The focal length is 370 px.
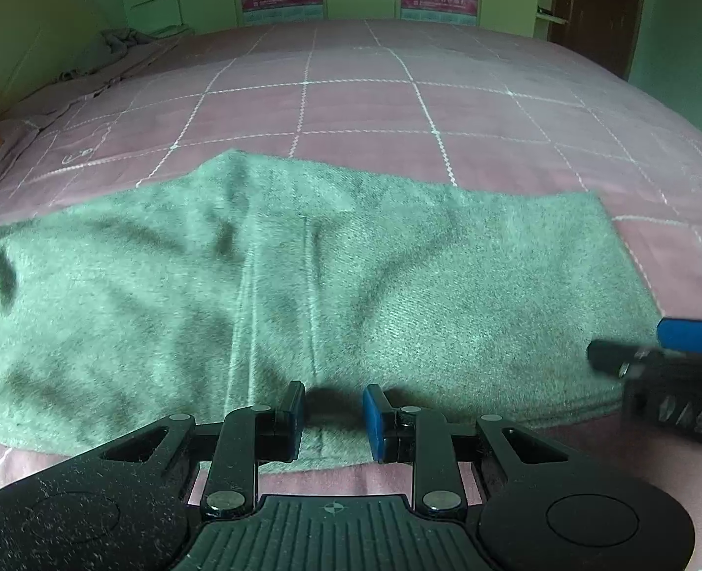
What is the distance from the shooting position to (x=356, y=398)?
164 millimetres

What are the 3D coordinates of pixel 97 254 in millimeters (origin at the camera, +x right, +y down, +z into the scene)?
(-192, -27, 234)

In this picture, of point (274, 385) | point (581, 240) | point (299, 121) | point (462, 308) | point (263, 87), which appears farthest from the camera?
point (263, 87)

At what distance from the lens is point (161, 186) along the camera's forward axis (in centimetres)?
28.3

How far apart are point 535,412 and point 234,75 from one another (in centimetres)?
64.4

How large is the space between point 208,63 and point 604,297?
79.3 cm

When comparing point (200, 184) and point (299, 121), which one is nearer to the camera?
point (200, 184)

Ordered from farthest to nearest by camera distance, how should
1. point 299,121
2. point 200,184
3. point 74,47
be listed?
point 74,47
point 299,121
point 200,184

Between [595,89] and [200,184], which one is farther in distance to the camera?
[595,89]

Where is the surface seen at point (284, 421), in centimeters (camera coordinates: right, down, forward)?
(-2.0, 4.0, 10.4)

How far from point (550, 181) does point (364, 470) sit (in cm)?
30.4

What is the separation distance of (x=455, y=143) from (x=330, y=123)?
137 mm

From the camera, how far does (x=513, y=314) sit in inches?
7.67

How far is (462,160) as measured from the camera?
32.4 centimetres

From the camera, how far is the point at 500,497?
0.192ft

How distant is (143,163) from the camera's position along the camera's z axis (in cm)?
35.1

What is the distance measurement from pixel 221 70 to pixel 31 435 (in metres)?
0.665

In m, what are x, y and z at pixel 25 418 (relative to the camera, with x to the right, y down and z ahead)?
(-0.181, 0.071, 0.136)

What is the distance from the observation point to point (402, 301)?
0.661 ft

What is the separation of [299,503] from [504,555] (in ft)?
0.125

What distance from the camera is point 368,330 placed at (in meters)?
0.189

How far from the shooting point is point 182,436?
8.1 cm
